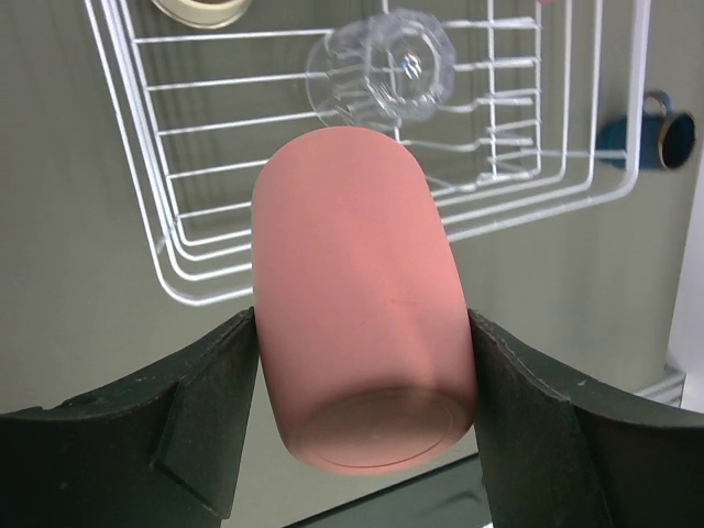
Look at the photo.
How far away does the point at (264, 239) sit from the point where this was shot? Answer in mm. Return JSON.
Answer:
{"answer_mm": 137}
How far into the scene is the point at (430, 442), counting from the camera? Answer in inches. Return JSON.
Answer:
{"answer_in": 4.9}
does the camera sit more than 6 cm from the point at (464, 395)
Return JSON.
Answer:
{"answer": true}
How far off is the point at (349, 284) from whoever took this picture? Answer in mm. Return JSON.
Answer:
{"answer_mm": 114}
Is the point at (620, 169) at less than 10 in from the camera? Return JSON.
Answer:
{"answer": false}
